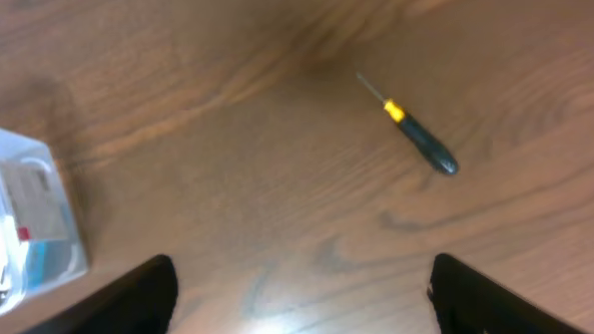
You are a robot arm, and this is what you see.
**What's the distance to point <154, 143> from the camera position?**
0.368 m

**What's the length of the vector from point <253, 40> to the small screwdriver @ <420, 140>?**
0.217 m

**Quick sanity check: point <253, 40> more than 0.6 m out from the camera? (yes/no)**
no

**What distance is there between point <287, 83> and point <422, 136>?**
0.155 m

